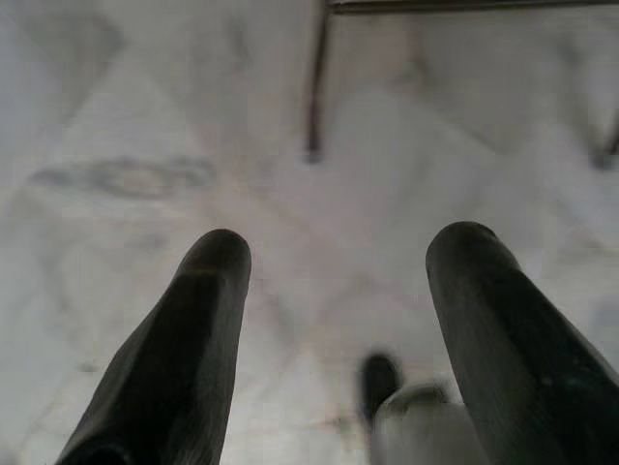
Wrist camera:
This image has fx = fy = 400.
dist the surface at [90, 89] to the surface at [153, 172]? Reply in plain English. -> Looks like 28.9 centimetres.
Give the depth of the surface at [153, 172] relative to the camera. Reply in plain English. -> Roughly 71.3 centimetres from the viewpoint.
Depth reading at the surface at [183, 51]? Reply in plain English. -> About 80.3 centimetres from the camera.
